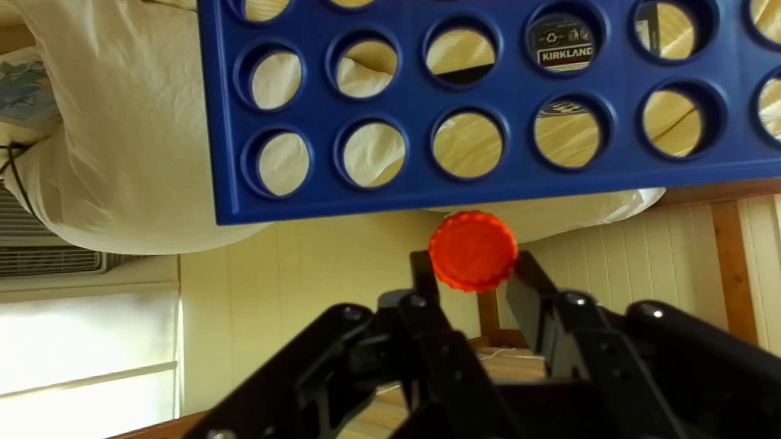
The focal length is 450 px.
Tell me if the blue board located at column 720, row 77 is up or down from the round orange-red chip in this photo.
up
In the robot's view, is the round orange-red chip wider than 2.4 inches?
nope
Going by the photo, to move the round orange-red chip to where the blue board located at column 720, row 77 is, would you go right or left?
right
